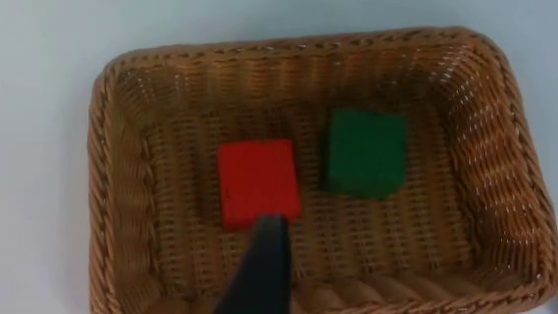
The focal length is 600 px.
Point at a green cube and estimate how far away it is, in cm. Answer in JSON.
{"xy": [367, 151], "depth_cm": 39.9}
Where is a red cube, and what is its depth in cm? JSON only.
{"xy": [259, 181], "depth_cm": 38.6}
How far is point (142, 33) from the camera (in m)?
0.49
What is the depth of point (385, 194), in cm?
42.3
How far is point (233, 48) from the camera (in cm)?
41.8
